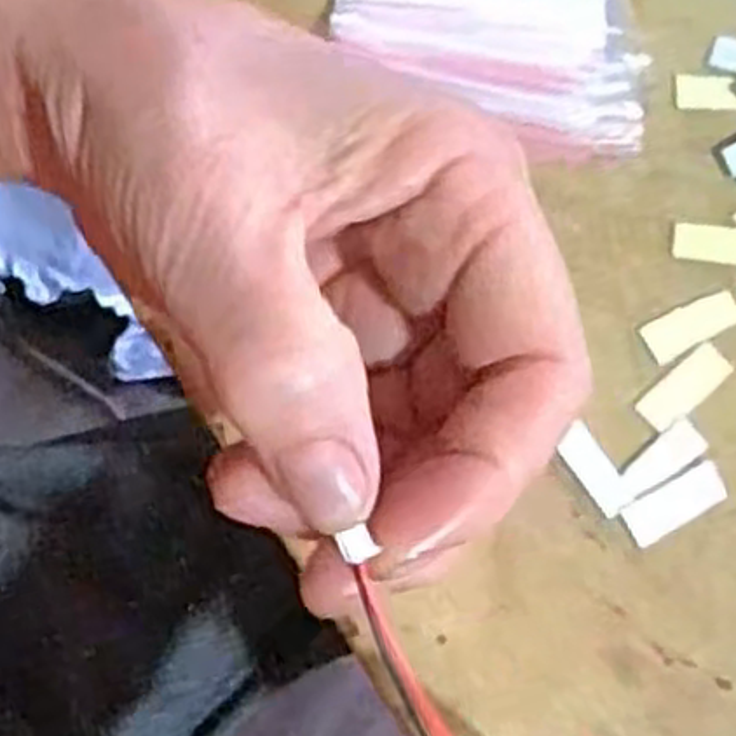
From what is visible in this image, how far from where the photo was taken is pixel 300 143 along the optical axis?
198 millimetres

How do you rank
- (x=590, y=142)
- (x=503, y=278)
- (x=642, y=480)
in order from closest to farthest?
(x=503, y=278)
(x=642, y=480)
(x=590, y=142)

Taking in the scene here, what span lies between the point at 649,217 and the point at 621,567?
0.325 ft

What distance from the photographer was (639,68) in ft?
1.135

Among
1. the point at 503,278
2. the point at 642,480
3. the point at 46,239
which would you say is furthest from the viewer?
the point at 46,239

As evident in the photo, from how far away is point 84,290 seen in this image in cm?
108.5

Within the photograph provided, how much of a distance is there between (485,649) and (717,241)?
0.426 ft

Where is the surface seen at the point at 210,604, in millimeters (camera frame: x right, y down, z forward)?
(-69, 104, 504)

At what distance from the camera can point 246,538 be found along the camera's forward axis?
1.690 feet

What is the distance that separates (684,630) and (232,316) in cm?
17.1

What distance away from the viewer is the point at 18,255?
110.2 centimetres

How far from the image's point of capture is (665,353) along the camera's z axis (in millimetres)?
318

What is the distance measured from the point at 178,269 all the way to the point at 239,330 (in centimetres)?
1.4

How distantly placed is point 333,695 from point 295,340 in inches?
33.37

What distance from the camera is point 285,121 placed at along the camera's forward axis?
0.650 feet

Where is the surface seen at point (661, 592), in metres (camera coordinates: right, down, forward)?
(0.075, 0.058, 0.295)

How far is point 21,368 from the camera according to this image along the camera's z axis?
3.542 ft

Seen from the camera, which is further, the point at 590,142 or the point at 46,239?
the point at 46,239

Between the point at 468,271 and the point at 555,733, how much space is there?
0.138m

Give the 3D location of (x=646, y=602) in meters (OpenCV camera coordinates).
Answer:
(0.071, 0.060, 0.294)

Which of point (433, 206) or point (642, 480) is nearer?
point (433, 206)

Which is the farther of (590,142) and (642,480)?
(590,142)

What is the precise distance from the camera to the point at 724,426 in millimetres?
311
